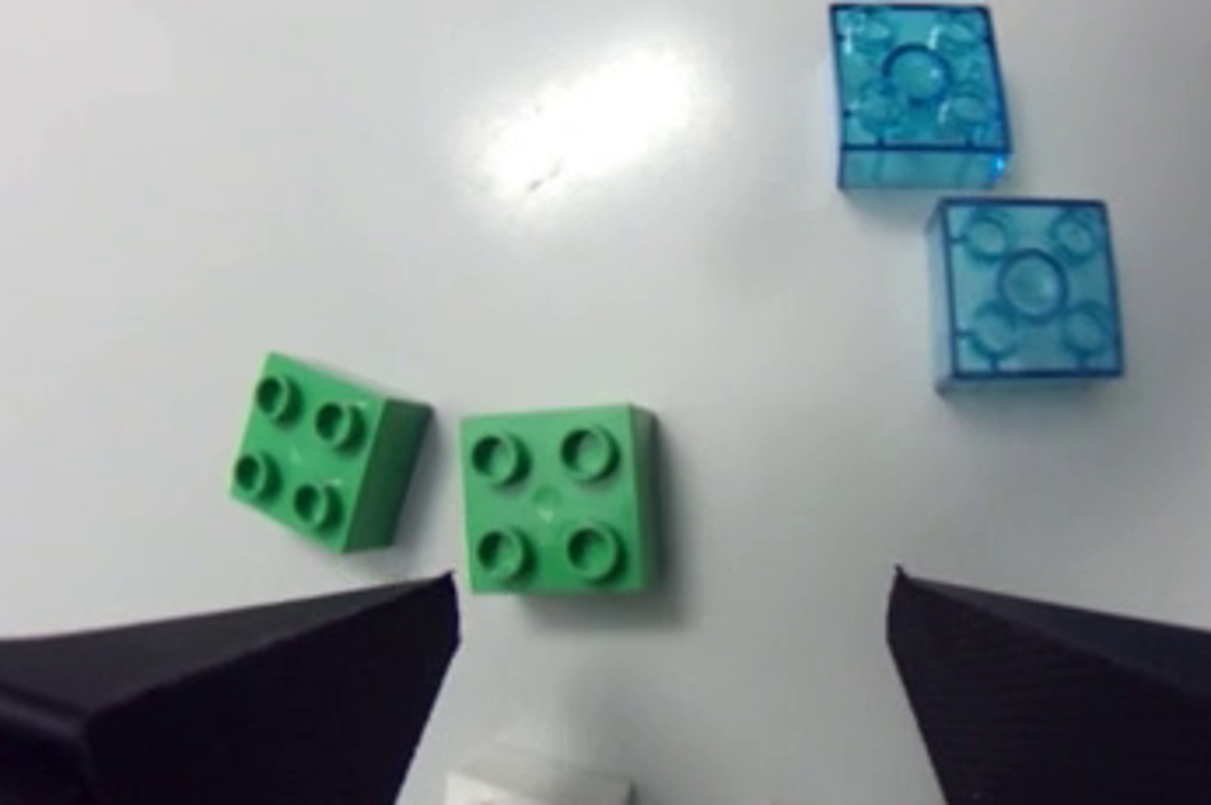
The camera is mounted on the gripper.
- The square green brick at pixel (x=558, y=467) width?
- 0.033 metres
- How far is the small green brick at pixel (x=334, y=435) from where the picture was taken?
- 0.141 metres
